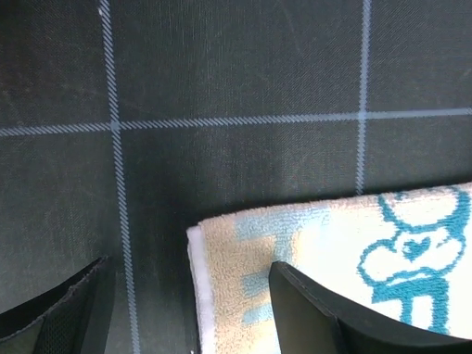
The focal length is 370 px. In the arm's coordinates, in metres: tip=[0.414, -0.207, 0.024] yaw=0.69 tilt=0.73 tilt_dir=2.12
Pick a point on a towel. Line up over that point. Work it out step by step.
Towel: at (410, 255)
Where the gripper would land: (189, 263)
Error right in the picture ~ 0.104 m
Error up in the picture ~ 0.001 m
Picture right, in the arm's axes = (cos(yaw), sin(yaw)) = (cos(0.69), sin(0.69)) = (0.771, 0.637)
Picture up, in the arm's axes = (-sin(yaw), cos(yaw)) = (-0.637, 0.771)
Move = error right * picture right + error up * picture up = 0.104 * (0.771, 0.637) + 0.001 * (-0.637, 0.771) = (0.080, 0.067) m
Goal = tip + move = (0.414, -0.207) + (0.080, 0.067) = (0.494, -0.140) m
Distance to move = sqrt(0.080**2 + 0.067**2) = 0.104 m
Lined up to begin with (within 0.02 m)? 0.104 >= 0.02, so no
